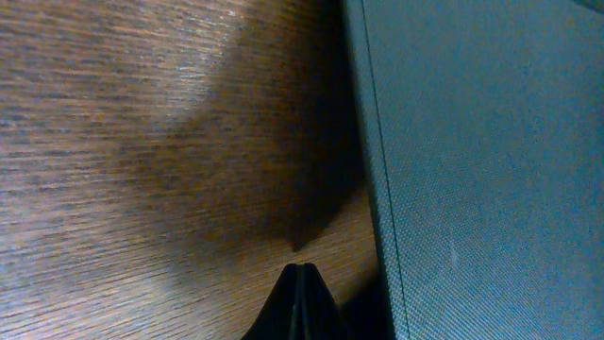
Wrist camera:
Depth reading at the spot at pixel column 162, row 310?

8.8 centimeters.

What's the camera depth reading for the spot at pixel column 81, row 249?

6.9 centimeters.

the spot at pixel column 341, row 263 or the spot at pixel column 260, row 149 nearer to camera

The spot at pixel column 260, row 149.

